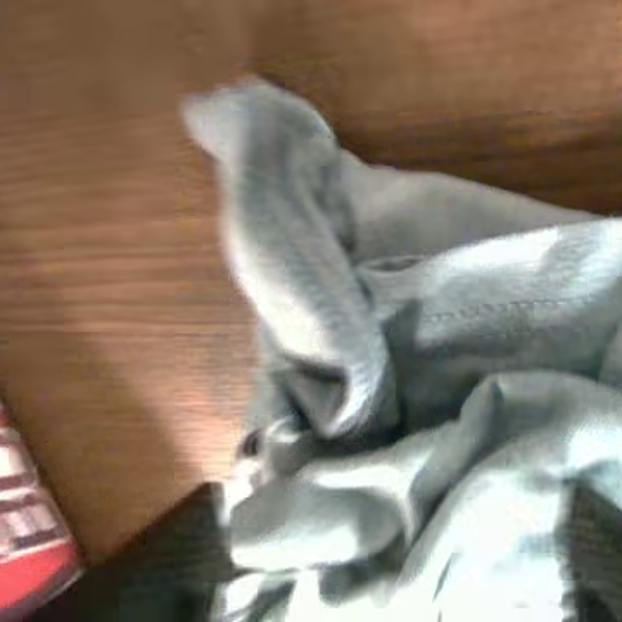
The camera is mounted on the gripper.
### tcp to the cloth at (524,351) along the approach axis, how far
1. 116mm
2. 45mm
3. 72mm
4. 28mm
4

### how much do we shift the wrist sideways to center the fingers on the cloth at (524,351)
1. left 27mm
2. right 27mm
2

